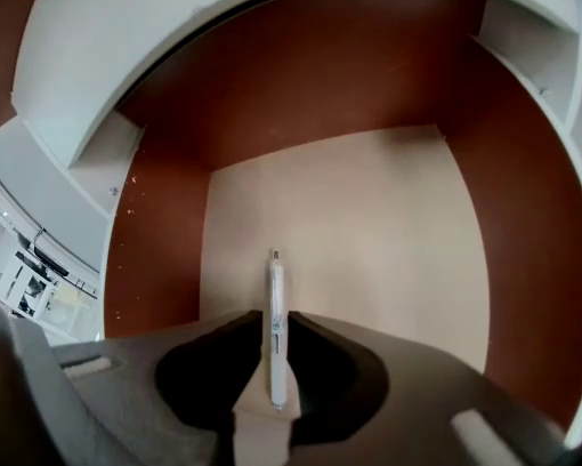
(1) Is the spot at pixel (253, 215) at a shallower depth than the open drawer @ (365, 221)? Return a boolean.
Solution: False
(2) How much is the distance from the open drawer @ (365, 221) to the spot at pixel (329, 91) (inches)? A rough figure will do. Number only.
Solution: 5
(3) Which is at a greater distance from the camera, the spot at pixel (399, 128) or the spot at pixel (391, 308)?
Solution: spot at pixel (399, 128)
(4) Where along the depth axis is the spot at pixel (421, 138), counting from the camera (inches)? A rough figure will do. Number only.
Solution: 6
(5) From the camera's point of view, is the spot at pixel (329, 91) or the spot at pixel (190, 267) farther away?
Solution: spot at pixel (190, 267)
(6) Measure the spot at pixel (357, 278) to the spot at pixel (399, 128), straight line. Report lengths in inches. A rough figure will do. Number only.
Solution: 7
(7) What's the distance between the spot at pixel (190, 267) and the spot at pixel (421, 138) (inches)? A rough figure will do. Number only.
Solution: 12
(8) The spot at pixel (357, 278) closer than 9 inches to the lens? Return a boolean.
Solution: True
